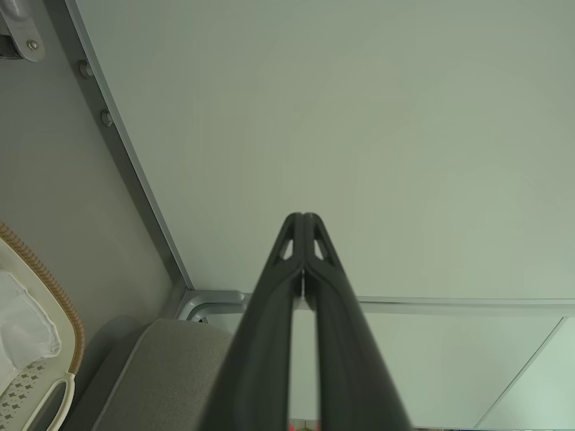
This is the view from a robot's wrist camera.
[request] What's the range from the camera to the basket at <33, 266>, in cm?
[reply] Close to 35.7 cm.
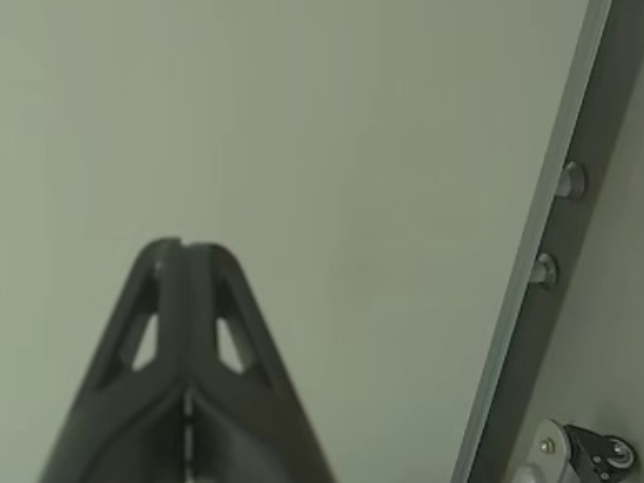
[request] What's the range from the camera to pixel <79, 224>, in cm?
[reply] Close to 68.1 cm.
